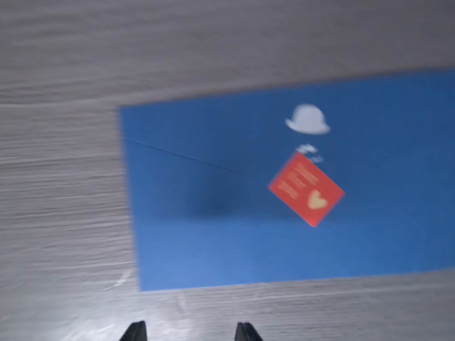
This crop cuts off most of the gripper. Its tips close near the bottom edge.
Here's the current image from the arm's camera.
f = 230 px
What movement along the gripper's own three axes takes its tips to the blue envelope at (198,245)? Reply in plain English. 1 mm left, 1 mm up and 56 mm forward in the gripper frame.
